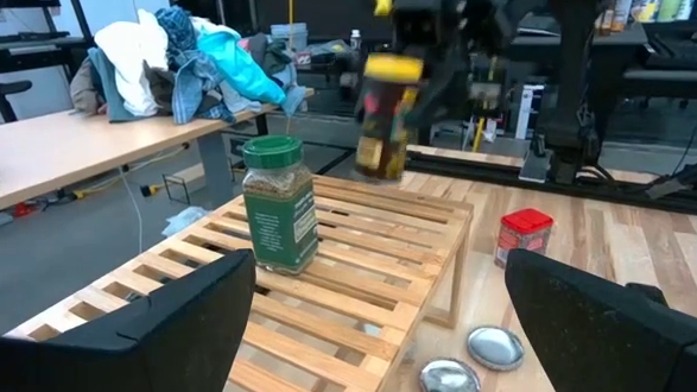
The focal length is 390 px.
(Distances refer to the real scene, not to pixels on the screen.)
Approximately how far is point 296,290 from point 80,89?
4.595ft

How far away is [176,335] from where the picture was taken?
6.6 centimetres

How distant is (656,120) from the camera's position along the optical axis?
3.148 m

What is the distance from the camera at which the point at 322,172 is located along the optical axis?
101.65 inches

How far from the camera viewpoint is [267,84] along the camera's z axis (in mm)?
1346

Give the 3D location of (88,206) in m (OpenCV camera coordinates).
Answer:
(-1.620, 0.063, 2.348)

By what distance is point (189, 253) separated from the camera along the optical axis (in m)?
0.348

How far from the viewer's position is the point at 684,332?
61 mm

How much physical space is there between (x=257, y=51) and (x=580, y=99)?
1085 mm

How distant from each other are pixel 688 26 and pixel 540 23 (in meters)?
1.930

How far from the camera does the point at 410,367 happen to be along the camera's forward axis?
16.95 inches

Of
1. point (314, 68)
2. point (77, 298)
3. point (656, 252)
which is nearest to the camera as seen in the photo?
point (77, 298)

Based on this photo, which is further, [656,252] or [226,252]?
[656,252]

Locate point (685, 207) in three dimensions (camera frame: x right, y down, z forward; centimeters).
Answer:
(60.0, 2.0, 68.4)

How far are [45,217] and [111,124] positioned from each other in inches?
58.40

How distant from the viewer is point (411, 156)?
0.968 meters

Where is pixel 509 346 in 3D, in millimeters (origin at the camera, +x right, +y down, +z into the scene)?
(187, 174, 441)

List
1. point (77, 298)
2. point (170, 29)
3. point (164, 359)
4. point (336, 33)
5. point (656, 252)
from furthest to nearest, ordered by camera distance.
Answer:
point (336, 33) → point (170, 29) → point (656, 252) → point (77, 298) → point (164, 359)

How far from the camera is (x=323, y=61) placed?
2.170 meters

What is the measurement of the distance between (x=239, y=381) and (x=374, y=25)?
2578 mm

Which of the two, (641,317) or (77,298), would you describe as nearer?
(641,317)

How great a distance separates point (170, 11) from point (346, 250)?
49.56 inches

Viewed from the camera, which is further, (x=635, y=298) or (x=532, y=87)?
(x=532, y=87)
